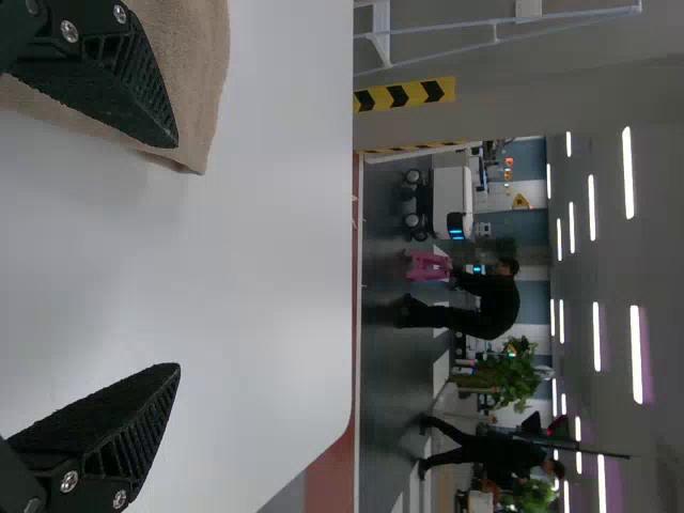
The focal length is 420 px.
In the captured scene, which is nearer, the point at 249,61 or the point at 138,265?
the point at 138,265

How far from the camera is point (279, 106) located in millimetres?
423

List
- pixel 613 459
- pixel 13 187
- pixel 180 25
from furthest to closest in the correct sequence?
pixel 613 459 > pixel 180 25 > pixel 13 187

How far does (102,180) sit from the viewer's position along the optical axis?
0.235m

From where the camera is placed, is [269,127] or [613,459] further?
[613,459]

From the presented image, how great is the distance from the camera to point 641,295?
534.3 cm

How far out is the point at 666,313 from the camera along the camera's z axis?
4.579 m

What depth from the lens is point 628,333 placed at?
19.154ft

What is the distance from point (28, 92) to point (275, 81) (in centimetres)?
25.7

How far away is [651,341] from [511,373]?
12.832 ft

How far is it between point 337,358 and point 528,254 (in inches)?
454.73

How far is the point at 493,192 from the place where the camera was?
1044.1 centimetres

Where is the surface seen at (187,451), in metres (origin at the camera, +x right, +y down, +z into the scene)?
(-0.111, 0.138, 0.292)

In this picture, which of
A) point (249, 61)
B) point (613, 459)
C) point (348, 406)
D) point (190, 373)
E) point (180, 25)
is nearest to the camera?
point (180, 25)

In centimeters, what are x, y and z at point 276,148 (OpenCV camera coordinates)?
(-7.0, -10.5, 41.7)

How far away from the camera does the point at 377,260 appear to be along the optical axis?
3.723 m

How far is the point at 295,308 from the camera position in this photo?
446 millimetres

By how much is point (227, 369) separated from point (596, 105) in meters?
2.617

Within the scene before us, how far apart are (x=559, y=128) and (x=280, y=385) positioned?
2.758 meters

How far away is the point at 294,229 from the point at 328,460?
252.7 centimetres

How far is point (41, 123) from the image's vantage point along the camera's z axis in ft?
0.670

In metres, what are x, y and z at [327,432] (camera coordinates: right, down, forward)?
(-0.024, 0.219, 0.515)

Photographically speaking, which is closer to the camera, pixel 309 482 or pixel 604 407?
pixel 309 482
